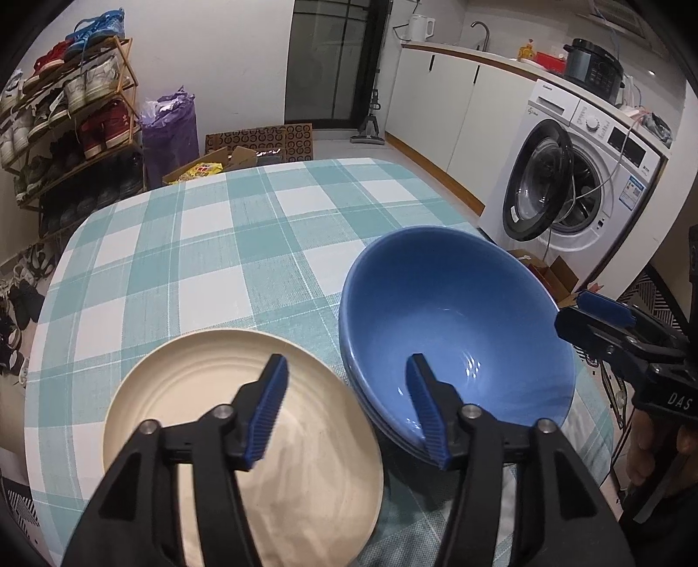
Camera-to-point at (276, 202) range? Roughly is fine.
=> About 38cm from the camera.
Guess how far the point at (461, 203) is from the lens. Roughly is fine.
=> Somewhere near 139cm.
Give me the range from the camera to the point at (414, 130). Roughly is fine.
=> It's about 159cm away.
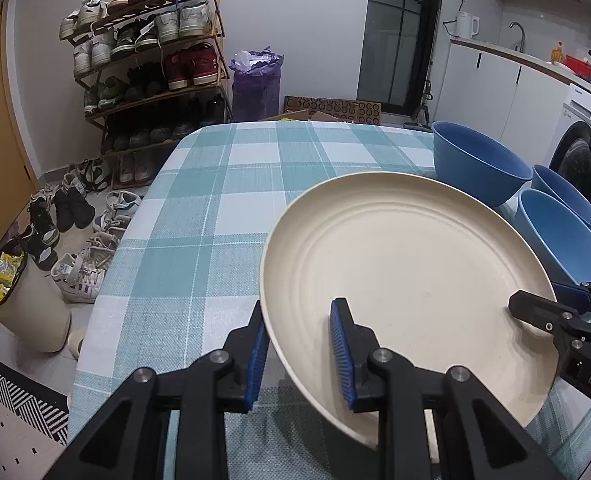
Camera-to-point at (222, 314) range? Roughly is fine.
=> About 19cm from the camera.
Guess how far the point at (398, 80) is from the lens. Roughly is fine.
=> Somewhere near 164cm.
Give me the range from the camera to the point at (490, 162). Roughly is fine.
=> It's about 33cm away.
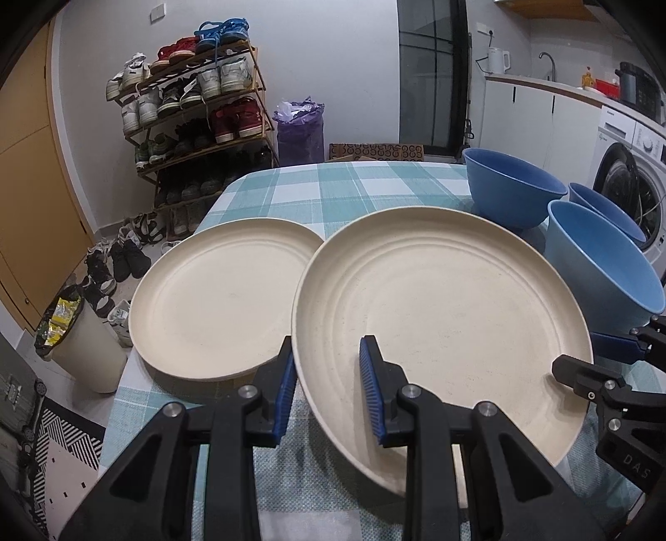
Camera-to-point at (424, 270) range? Roughly is fine.
=> About 18cm from the camera.
Guess how far the point at (421, 455) is from the lens. Roughly is fine.
=> Somewhere near 5cm.
Give me the range from the camera to the point at (254, 430). Roughly is fine.
=> It's about 6cm away.
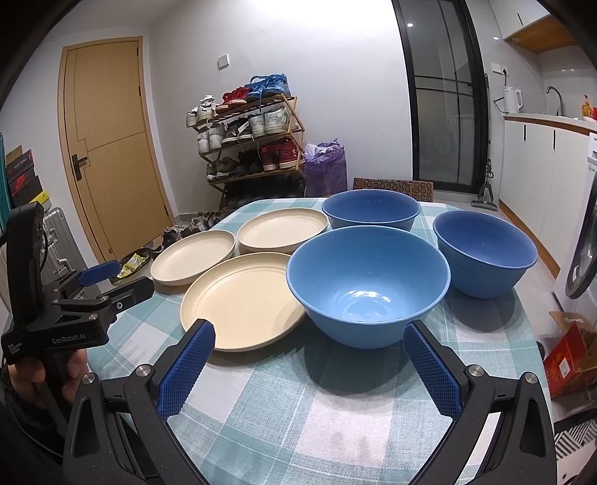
Camera-to-point at (183, 208) range? Roughly is fine.
=> About 204cm from the camera.
Guess how far the point at (449, 257) is from the lens. Roughly is fine.
=> Somewhere near 24cm.
Give me the range from the camera to the point at (162, 273). Roughly is fine.
=> It's about 41cm away.
